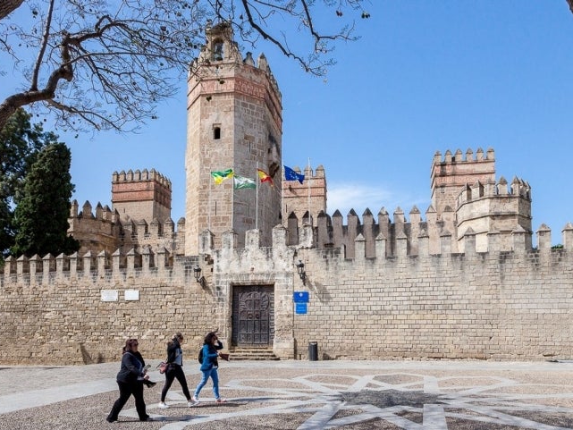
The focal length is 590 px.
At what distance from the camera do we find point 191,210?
72.8 feet

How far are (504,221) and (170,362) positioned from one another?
54.8 feet

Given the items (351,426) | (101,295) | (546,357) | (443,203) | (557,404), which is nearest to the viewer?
(351,426)

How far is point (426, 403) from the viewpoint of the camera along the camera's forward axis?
9174 mm

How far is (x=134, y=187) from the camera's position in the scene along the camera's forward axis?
37050mm

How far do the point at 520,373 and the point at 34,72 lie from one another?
11.6 m

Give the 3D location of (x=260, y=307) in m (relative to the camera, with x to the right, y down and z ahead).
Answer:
(-0.82, 2.90, 18.63)

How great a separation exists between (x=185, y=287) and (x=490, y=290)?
9.30 metres

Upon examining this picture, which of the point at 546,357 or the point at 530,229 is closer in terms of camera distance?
the point at 546,357

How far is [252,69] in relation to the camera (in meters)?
22.8

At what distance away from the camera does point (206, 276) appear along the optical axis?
19.1 meters

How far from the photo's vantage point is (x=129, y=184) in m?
37.1

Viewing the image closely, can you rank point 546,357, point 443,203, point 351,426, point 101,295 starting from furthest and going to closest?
point 443,203
point 101,295
point 546,357
point 351,426

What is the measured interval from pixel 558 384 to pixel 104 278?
565 inches

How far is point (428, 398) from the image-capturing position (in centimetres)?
973

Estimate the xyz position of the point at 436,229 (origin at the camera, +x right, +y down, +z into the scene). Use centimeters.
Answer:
(622, 59, 2463)

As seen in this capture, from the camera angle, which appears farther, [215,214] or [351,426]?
[215,214]

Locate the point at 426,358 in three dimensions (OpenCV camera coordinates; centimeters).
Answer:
(397, 407, 1681)

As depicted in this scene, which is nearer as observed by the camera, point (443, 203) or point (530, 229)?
point (530, 229)

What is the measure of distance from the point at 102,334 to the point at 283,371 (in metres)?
8.03

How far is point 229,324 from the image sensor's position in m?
18.6

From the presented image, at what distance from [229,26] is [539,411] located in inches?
266

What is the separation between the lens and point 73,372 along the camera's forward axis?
15.6 metres
